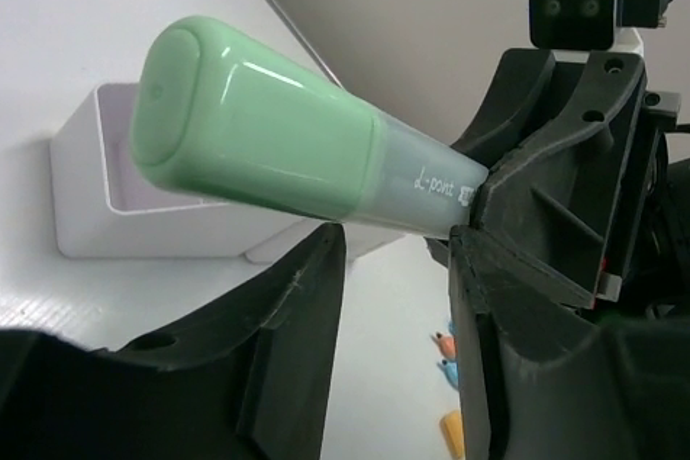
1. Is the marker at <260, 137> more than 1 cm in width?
yes
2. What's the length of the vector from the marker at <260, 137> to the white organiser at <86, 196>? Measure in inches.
about 11.8 in
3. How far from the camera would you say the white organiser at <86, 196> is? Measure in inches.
about 13.4 in
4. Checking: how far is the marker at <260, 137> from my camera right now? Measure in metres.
about 0.094 m
